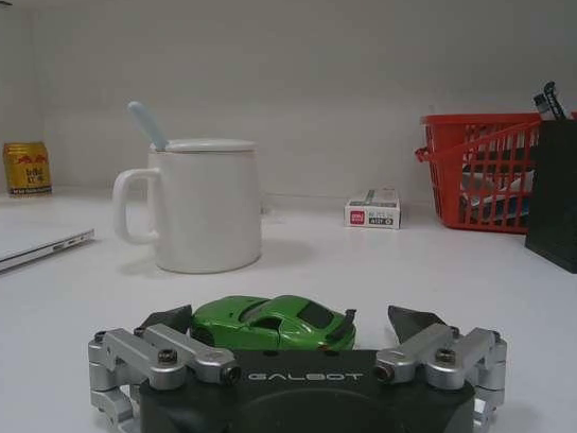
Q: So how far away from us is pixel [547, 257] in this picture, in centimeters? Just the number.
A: 33.9
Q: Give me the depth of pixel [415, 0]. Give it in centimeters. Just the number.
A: 54.9
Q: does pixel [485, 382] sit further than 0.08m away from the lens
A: yes
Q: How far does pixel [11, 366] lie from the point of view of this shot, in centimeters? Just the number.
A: 18.5
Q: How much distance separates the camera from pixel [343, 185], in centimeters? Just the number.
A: 62.9
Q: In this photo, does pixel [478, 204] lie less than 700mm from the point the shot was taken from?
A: yes
